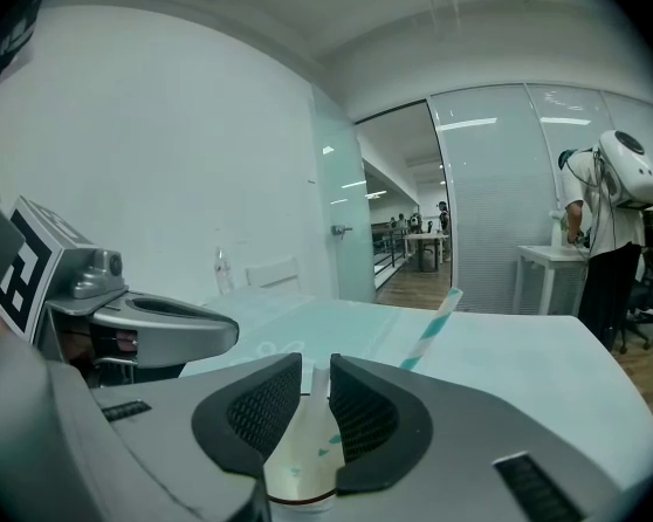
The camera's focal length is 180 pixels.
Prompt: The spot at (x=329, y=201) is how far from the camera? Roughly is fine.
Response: 1.3 m

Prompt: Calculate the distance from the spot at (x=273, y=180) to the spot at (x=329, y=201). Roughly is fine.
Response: 0.5 m

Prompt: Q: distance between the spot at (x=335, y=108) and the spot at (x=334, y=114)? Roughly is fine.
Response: 0.1 m

